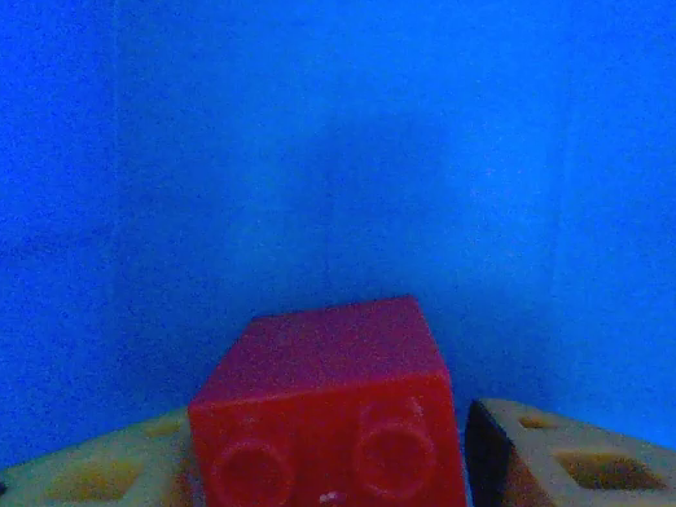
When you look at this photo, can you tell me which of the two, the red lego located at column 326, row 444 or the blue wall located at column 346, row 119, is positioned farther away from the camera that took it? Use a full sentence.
Between the blue wall located at column 346, row 119 and the red lego located at column 326, row 444, the one that lies farther from the camera is the blue wall.

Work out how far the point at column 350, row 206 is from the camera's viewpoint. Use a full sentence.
The depth of the point at column 350, row 206 is 9.2 centimetres.

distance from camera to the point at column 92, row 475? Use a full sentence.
The distance from the camera to the point at column 92, row 475 is 7.1 centimetres.

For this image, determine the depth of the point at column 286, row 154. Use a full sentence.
Seen from the camera, the point at column 286, row 154 lies at a depth of 9.1 centimetres.

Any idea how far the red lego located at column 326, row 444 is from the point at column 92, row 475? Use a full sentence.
Measured point to point, the red lego located at column 326, row 444 and the point at column 92, row 475 are 3.5 centimetres apart.

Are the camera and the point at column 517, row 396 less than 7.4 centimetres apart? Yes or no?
No.

